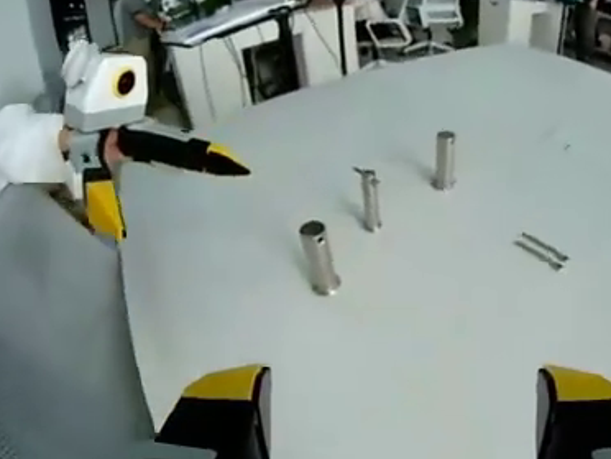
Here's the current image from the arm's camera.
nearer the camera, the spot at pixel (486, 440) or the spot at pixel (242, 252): the spot at pixel (486, 440)
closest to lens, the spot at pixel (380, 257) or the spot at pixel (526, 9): the spot at pixel (380, 257)
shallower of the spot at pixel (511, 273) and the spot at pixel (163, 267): the spot at pixel (511, 273)
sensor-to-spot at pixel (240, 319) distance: 28 cm
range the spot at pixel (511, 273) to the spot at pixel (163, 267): 34 cm
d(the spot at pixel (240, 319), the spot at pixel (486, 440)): 21 cm
